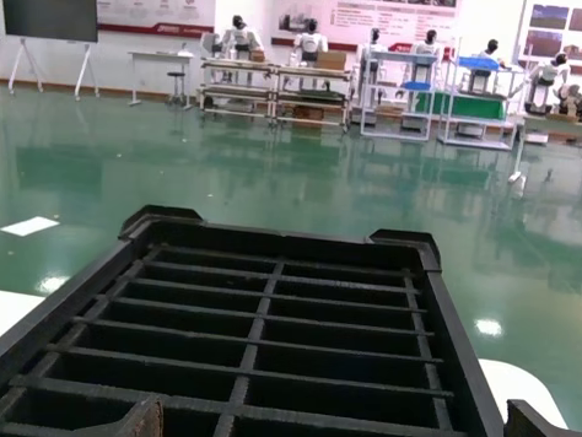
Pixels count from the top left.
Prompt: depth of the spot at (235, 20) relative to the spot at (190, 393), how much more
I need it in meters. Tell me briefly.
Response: Close to 6.67 m.

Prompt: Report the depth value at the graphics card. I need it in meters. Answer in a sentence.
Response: I can't see the graphics card here.

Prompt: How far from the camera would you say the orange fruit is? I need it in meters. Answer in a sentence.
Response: I can't spot any orange fruit.

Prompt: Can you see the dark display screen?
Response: Yep

